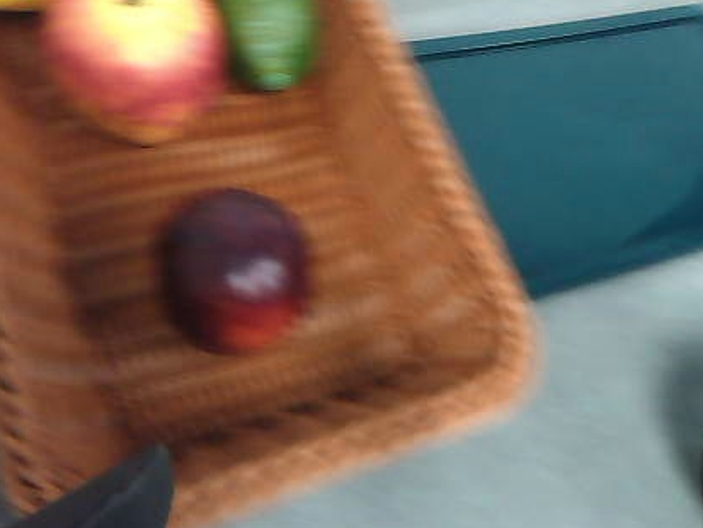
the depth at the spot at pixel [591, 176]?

428 millimeters.

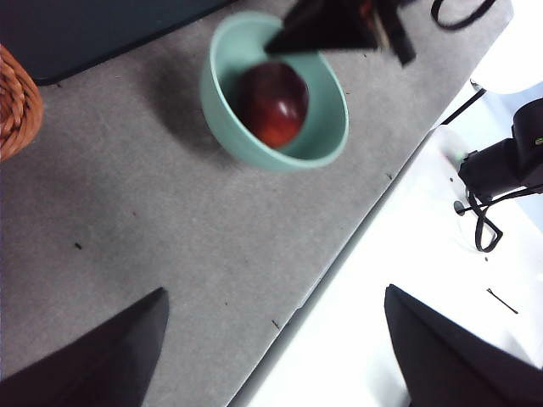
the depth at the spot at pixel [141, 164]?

300 millimeters.

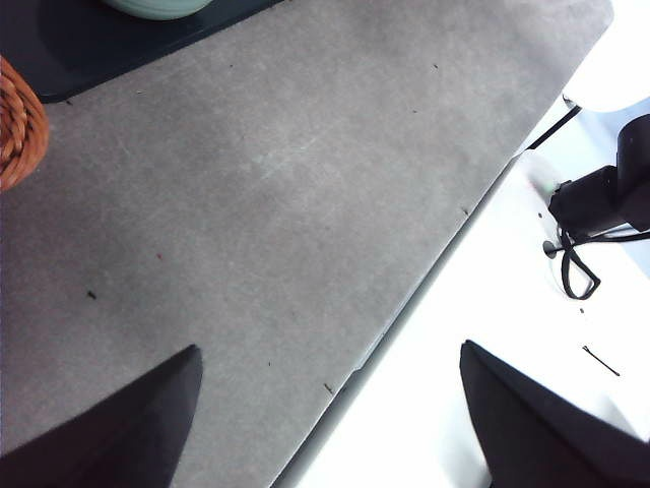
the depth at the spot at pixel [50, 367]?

242 millimeters.

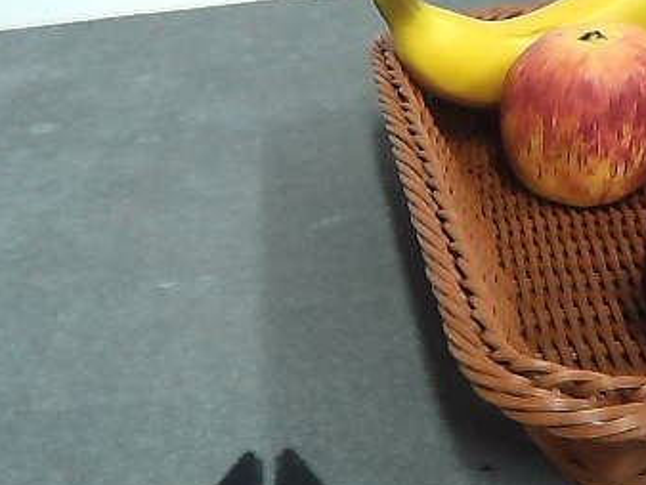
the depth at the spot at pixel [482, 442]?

281 millimeters.

